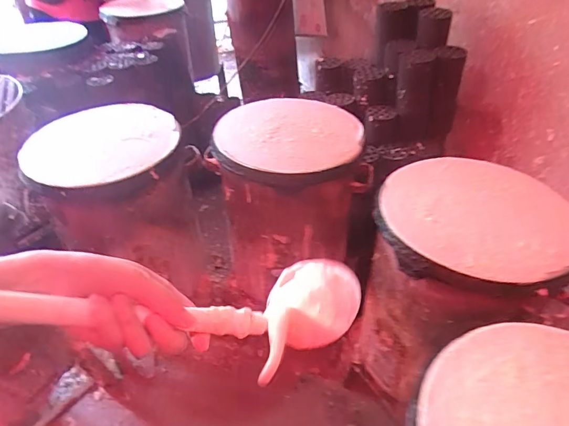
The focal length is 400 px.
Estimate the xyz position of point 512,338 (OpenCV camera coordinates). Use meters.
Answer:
(0.336, 0.185, 0.597)

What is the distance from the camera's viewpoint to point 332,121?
1.071 m

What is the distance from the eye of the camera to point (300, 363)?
1.375 metres

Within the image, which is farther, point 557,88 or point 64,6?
point 64,6

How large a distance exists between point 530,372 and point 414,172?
48.7 cm

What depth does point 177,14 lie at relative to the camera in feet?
5.915

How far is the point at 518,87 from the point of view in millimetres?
1316

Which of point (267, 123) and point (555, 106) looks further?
point (555, 106)

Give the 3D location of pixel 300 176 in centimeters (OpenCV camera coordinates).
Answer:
(3.6, -8.3, 90.9)

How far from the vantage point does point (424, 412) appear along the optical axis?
51.6 centimetres

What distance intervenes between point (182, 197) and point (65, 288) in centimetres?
78.3

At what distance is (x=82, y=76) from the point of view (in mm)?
1533

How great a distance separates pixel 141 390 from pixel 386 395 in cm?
79.8

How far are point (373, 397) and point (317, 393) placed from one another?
7.10 inches

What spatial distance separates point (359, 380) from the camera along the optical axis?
1.319m

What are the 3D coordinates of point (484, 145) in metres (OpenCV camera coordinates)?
(0.724, -0.246, 1.465)

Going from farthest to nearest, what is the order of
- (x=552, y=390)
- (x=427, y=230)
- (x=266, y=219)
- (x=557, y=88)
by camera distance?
(x=557, y=88) > (x=266, y=219) > (x=427, y=230) > (x=552, y=390)

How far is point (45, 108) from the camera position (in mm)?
1346

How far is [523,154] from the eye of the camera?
1.339 meters

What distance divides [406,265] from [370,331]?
304 millimetres

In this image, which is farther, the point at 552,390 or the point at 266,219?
the point at 266,219

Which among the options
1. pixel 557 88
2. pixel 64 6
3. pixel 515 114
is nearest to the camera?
pixel 557 88

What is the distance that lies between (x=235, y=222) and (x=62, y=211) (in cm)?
40.8
